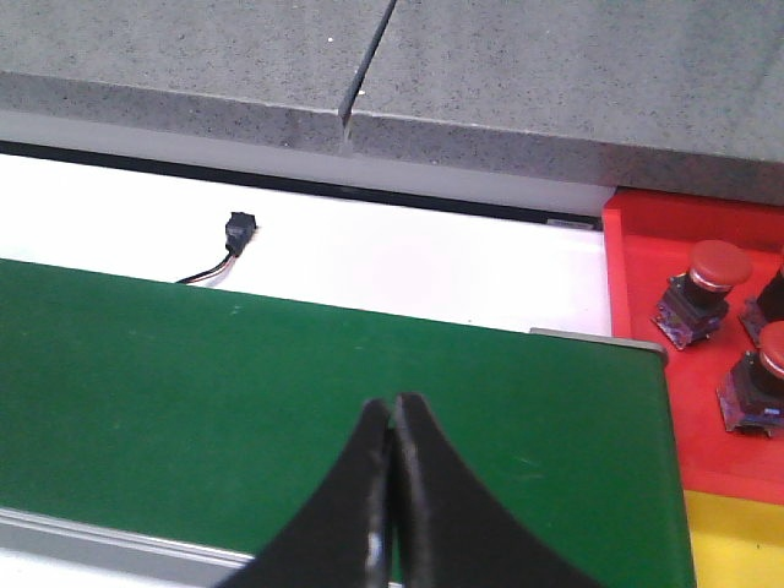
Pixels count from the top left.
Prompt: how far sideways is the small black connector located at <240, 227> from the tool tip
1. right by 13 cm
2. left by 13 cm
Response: 2.

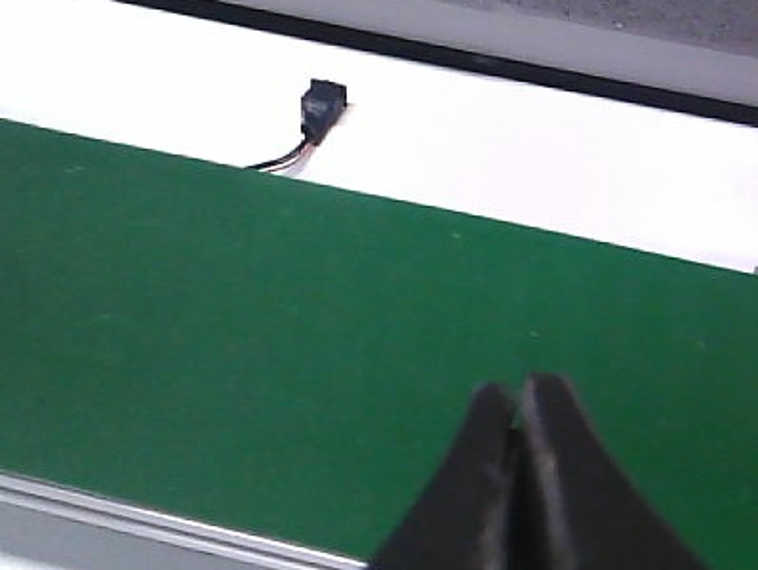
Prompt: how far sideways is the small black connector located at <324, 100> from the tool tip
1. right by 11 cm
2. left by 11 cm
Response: 2.

